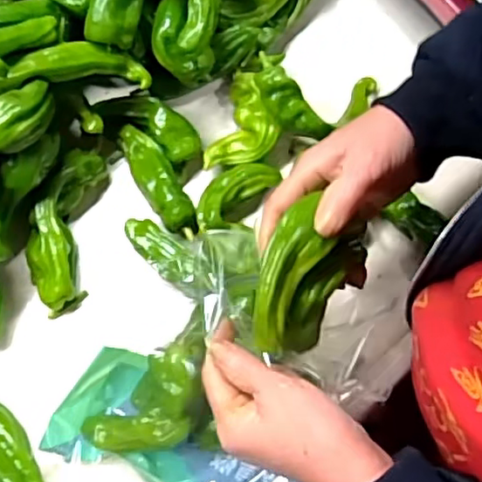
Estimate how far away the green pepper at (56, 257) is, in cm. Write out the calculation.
Opposite edges: (40, 200), (66, 312)
True span ≈ 10.2 cm
Span in the image = √((66 − 40)² + (312 − 200)²) = 115 px
Focal length ≈ 610 px
Depth = focal length × true span / span in the image = 610 × 10.2 / 115 = 54.1 cm
